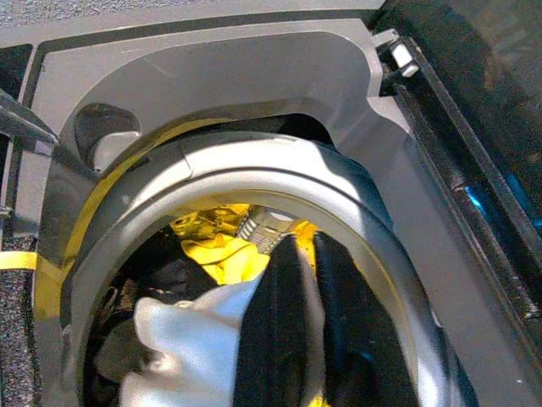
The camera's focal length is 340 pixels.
Prompt: the depth at the surface at (246, 395)? I need it in cm.
Response: The surface at (246, 395) sits about 6.2 cm away.

Prompt: Tell me the distance between the camera and the surface at (18, 314). I need it in cm.
Response: 17.5 cm or so.

Prompt: Is the separation between the surface at (257, 327) and the camera under 3 cm? Return a boolean.
Response: false

Prompt: Estimate the camera's range to the surface at (436, 86). I need it in cm.
Response: Roughly 25.9 cm from the viewpoint.

Prompt: depth of the surface at (114, 153)
I need it in cm.
Response: 27.1 cm or so.

Prompt: Let me know the depth of the surface at (395, 383). I need it in cm.
Response: Somewhere near 6.1 cm.

Prompt: I want to know how far the surface at (358, 127) is from the camera. I need it in cm.
Response: Maybe 30.9 cm.

Prompt: Determine the distance from the surface at (246, 395) to the surface at (18, 314). I need it in cm.
Response: That's roughly 17.0 cm.

